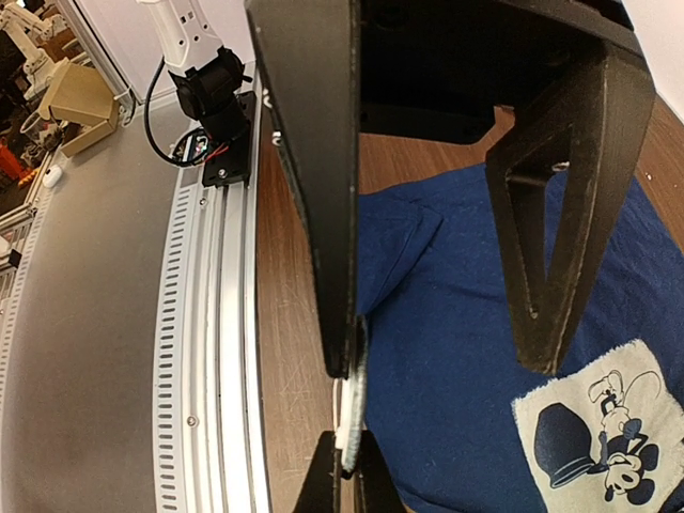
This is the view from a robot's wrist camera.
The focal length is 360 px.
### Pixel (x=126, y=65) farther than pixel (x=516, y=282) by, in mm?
458

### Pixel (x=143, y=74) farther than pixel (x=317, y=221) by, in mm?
518

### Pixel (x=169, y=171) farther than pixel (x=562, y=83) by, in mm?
426

